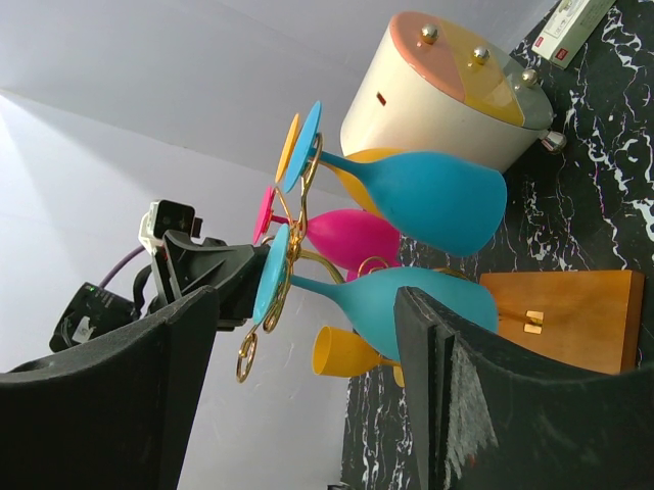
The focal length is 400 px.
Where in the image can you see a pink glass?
(354, 237)

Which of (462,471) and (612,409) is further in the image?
(462,471)

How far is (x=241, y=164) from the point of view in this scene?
1092mm

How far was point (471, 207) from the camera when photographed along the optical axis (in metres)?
0.320

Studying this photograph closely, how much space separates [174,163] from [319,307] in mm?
520

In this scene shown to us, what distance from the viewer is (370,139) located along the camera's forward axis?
1.698ft

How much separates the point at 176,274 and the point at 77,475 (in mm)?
290

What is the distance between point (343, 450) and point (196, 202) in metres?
0.679

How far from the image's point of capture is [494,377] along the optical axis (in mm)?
68

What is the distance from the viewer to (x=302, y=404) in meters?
0.924

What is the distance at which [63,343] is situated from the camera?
37.4 cm

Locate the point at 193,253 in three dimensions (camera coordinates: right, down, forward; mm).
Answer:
(-117, 4, 351)

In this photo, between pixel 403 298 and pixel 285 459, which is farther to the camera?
pixel 285 459

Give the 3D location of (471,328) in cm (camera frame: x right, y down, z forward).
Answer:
(3.6, 2.0, 10.0)

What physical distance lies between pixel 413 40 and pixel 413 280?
0.317m

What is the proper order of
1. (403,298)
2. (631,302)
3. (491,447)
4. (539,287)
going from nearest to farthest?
(491,447), (403,298), (631,302), (539,287)

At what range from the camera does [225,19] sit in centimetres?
73.0

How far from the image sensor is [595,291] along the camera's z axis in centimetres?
40.0
